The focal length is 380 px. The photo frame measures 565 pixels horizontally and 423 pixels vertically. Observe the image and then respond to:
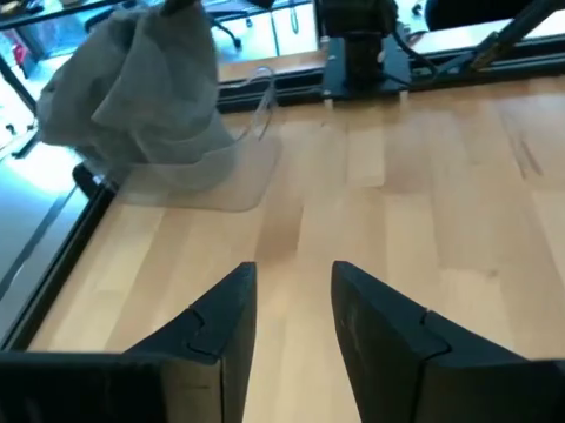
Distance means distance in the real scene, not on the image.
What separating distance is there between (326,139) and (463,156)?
6.77 inches

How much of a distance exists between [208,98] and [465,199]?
0.302 metres

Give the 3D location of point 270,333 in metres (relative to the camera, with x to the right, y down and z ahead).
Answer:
(-0.012, 0.115, 0.359)

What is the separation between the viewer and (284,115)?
23.56 inches

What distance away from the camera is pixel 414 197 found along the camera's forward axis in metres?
0.437

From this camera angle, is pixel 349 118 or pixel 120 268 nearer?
pixel 120 268

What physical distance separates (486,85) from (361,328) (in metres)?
0.570

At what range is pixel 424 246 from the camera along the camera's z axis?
0.393 meters

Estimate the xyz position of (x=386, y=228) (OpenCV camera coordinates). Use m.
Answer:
(0.110, 0.018, 0.416)

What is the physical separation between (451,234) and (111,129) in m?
0.387

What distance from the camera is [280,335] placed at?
1.164 feet

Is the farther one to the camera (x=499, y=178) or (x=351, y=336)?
(x=499, y=178)

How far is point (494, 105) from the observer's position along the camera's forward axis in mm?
514

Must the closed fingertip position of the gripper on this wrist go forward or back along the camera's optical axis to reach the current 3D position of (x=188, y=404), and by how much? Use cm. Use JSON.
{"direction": "back", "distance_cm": 6.2}

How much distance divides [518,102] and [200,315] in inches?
22.08

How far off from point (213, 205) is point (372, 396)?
43.0cm

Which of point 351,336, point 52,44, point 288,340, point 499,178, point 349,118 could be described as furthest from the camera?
point 52,44

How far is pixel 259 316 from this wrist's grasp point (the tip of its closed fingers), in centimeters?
27.7

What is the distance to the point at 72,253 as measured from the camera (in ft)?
1.551

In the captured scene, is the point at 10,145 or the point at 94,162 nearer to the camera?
the point at 94,162

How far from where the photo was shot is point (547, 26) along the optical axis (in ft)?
1.921

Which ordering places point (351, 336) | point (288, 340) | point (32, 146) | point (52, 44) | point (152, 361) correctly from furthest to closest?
point (52, 44) > point (32, 146) > point (288, 340) > point (351, 336) > point (152, 361)

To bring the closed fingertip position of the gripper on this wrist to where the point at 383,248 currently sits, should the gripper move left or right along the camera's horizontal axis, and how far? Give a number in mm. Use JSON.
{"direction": "right", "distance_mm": 101}

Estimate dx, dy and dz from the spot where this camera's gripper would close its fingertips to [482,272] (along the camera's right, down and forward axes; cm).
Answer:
(18.0, 3.6, 25.2)

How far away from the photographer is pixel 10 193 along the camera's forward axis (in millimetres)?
2146

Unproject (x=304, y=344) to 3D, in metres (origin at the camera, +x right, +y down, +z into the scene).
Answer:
(0.019, 0.121, 0.346)

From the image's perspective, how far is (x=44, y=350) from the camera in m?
0.391
